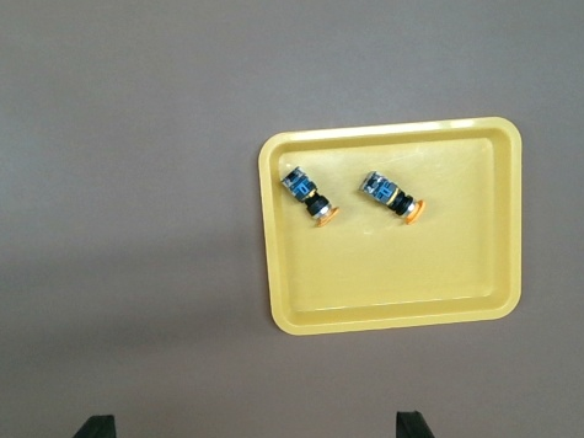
Q: depth of the point at (x=508, y=302)
[mm] Number only.
A: 631
Q: Tell me the distance from the viewpoint to the point at (x=213, y=176). [mm] Number only.
A: 628
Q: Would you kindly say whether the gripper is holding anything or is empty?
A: Empty, with its fingers apart.
Q: Please report the distance between the lens and the yellow tray @ (x=408, y=283). [mm] Number only.
A: 650
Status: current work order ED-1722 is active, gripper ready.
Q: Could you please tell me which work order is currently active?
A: The active work order is ED-1722.
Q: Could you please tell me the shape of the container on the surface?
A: It is a rectangle with rounded corners.
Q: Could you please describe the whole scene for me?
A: A shallow yellow tray rests on a plain grey-brown surface. Inside it lie two similar small parts with blue, black and orange sections, and the dark tips of a gripper show at the bottom edge of the view.
